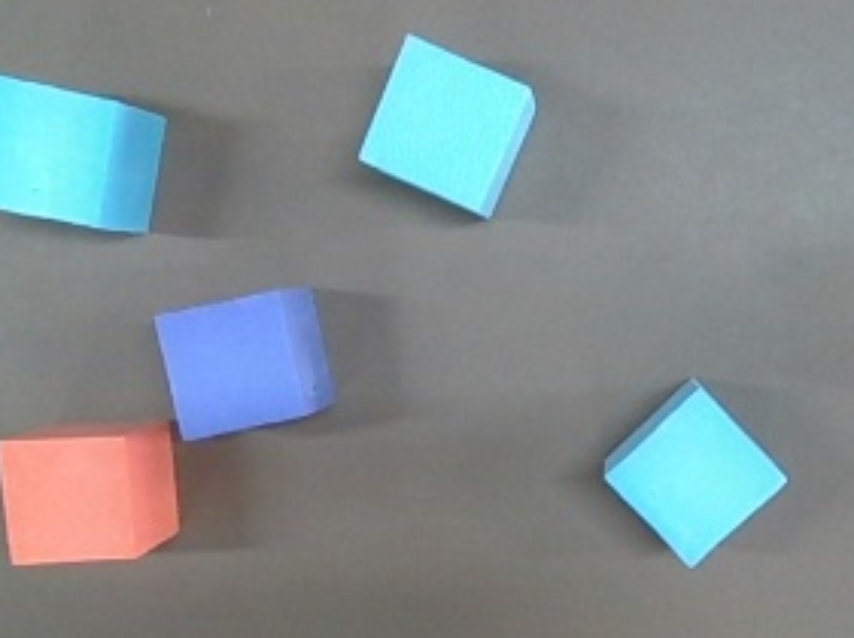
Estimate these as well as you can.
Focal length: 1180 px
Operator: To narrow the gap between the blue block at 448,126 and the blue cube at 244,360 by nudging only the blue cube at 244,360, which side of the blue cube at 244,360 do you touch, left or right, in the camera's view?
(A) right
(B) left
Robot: B
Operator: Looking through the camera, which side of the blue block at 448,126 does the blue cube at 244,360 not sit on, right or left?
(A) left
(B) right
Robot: B
